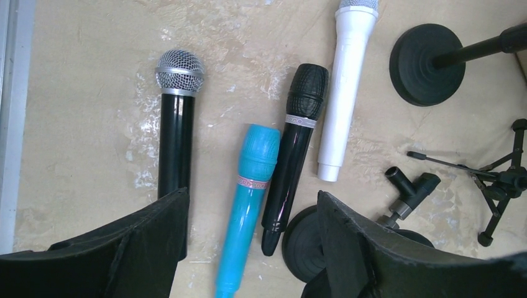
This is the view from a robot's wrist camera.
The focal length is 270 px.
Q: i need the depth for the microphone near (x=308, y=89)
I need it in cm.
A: I'd estimate 30.0 centimetres.
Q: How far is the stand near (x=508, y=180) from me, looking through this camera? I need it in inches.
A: It's roughly 13.1 inches from the lens.
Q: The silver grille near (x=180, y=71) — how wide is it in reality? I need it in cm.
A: I'd estimate 4.7 centimetres.
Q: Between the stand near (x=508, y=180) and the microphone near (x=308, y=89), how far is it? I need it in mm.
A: My estimate is 279 millimetres.
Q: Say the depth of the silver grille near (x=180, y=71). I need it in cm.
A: Depth: 26.9 centimetres.
